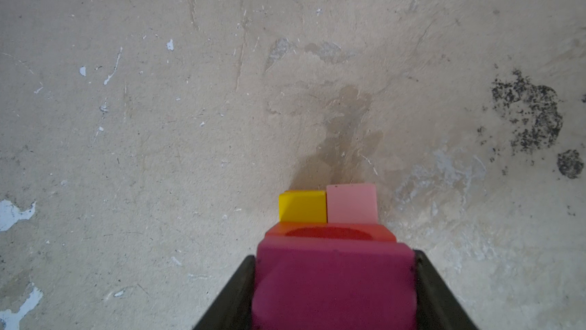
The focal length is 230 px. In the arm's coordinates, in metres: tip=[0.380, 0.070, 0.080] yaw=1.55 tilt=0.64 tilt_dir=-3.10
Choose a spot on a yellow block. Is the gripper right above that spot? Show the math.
Yellow block: pixel (302, 207)
Where the gripper would land: (329, 232)
Error right in the image ≈ -0.015 m
Error up in the image ≈ 0.019 m
Image right, in the arm's axes = (cos(yaw), sin(yaw)) = (cos(1.55), sin(1.55)) = (0.021, 1.000)
Image up, in the arm's axes = (-sin(yaw), cos(yaw)) = (-1.000, 0.021)
Move = error right · image right + error up · image up = -0.015 · (0.021, 1.000) + 0.019 · (-1.000, 0.021) = (-0.019, -0.015) m
Target = tip + move = (0.380, 0.070) + (-0.019, -0.015) = (0.361, 0.055) m
Length of the move = √((-0.019)² + (-0.015)²) = 0.024 m
Lined up (within 0.02 m)? 0.024 ≥ 0.02, so no
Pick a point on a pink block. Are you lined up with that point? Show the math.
Pink block: pixel (351, 204)
Where the gripper would land: (329, 232)
Error right in the image ≈ 0.014 m
Error up in the image ≈ 0.020 m
Image right, in the arm's axes = (cos(yaw), sin(yaw)) = (cos(1.55), sin(1.55)) = (0.021, 1.000)
Image up, in the arm's axes = (-sin(yaw), cos(yaw)) = (-1.000, 0.021)
Move = error right · image right + error up · image up = 0.014 · (0.021, 1.000) + 0.020 · (-1.000, 0.021) = (-0.020, 0.014) m
Target = tip + move = (0.380, 0.070) + (-0.020, 0.014) = (0.360, 0.084) m
Length of the move = √((-0.020)² + 0.014²) = 0.024 m
Lined up (within 0.02 m)? 0.024 ≥ 0.02, so no
